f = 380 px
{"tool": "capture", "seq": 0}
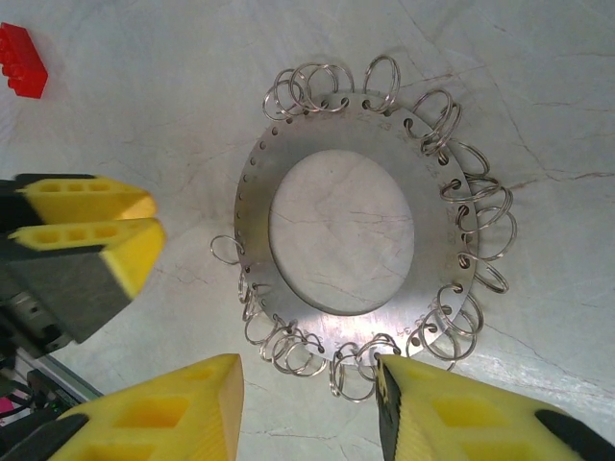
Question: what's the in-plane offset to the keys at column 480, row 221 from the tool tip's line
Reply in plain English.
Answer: The end effector points straight at the keys at column 480, row 221 after shifting 2.9 in right and 0.3 in up.

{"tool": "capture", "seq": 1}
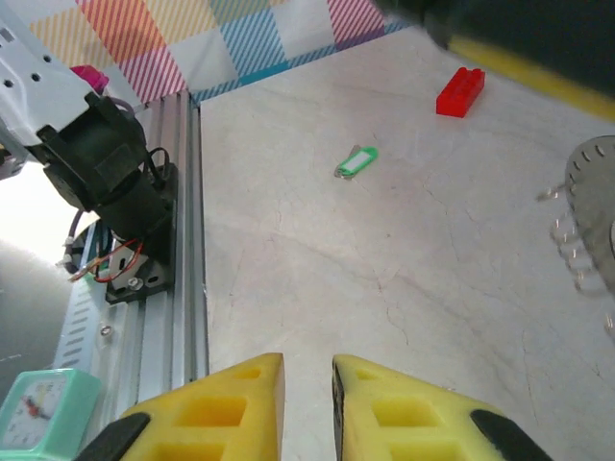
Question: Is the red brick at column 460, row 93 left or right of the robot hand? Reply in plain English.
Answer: The side of the gripper that the red brick at column 460, row 93 is on is the right.

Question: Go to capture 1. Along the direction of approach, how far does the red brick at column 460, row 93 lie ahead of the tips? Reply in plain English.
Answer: For the fingertips to be even with the red brick at column 460, row 93, the arm must advance 14.5 in.

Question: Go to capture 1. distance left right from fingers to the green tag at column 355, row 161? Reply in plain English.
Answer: Compared with the fingertips, the green tag at column 355, row 161 sits off to the side by 2.1 in right.

